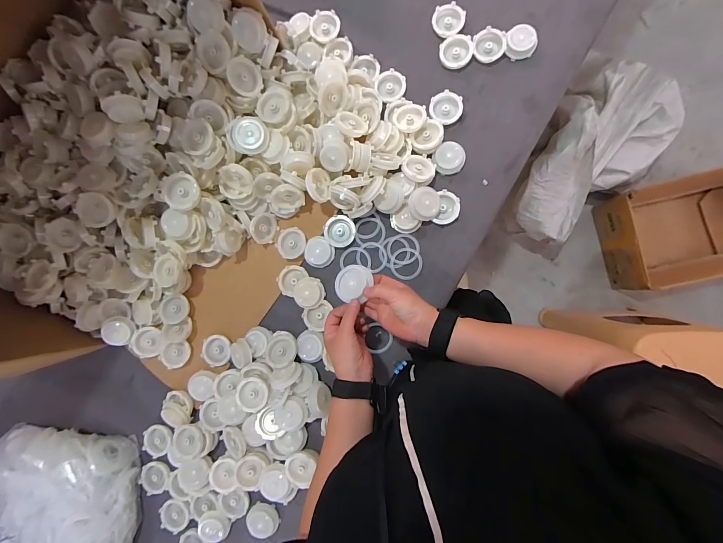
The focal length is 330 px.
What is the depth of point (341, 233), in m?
0.621
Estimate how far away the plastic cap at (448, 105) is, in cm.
61.2
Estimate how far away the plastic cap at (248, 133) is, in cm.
55.9
